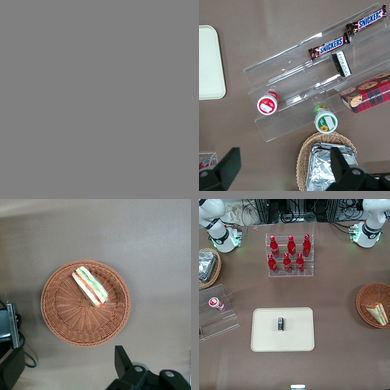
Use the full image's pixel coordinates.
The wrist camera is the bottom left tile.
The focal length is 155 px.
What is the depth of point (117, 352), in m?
0.135
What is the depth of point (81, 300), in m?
0.538
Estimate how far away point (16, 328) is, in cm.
50.8
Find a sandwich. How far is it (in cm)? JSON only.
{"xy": [90, 287], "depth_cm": 44.4}
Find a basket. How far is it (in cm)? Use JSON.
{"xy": [66, 318], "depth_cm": 55.8}
